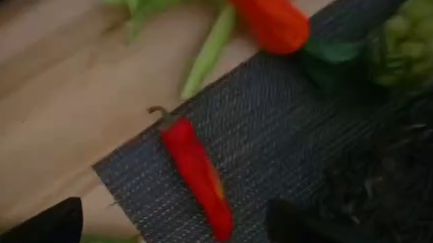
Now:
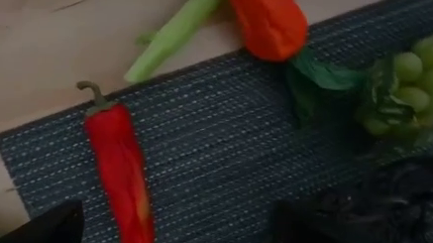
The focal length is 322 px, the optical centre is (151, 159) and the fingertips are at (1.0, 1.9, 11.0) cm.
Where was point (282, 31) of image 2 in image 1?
[289, 28]
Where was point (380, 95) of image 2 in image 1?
[383, 55]
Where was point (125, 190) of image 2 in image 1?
[204, 181]
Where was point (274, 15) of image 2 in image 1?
[279, 18]
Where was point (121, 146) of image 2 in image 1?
[192, 148]
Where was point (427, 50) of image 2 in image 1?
[410, 9]
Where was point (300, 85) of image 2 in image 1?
[315, 66]
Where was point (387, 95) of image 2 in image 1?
[388, 53]
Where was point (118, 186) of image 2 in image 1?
[198, 179]
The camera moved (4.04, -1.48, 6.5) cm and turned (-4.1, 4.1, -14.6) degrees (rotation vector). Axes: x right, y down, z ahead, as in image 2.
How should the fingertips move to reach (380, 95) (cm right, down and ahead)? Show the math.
In image 1: (383, 55)
Lens distortion: small
Without the rotation = (383, 55) rotated by (4.1, -4.1, 14.6) degrees = (374, 93)
Parallax in x = 374 - 380 = -6 px, too small to triangulate
Estimated depth: about 21.5 cm
Right of the camera: about 15.6 cm
Down from the camera: about -4.3 cm
Offset = (right, down, depth) - fingertips = (15.6, -4.3, 21.5) - (1.0, 1.9, 11.0) = (14.6, -6.2, 10.5) cm
Between the fingers? no
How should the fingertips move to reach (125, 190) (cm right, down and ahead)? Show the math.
In image 1: (204, 181)
Lens distortion: small
Without the rotation = (204, 181) rotated by (4.1, -4.1, 14.6) degrees = (176, 168)
Parallax in x = 176 - 125 = 51 px
Pixels from centre = 176 - 151 = 25 px
Depth = (focal length * move right - pixels from centre * move ahead) / parallax = (322 * 4.04 - 25 * 6.5) / 51 = (1300.88 - 162.5) / 51 = 1138.38 / 51 = 22.3 cm
Right of the camera = (x - centre x) * depth / focal length = (125 - 151) * 22.3 / 322 = -1.8 cm
Down from the camera = (y - centre y) * depth / focal length = (190 - 159) * 22.3 / 322 = 2.1 cm
Offset = (right, down, depth) - fingertips = (-1.8, 2.1, 22.3) - (1.0, 1.9, 11.0) = (-2.8, 0.2, 11.3) cm
Between the fingers? no
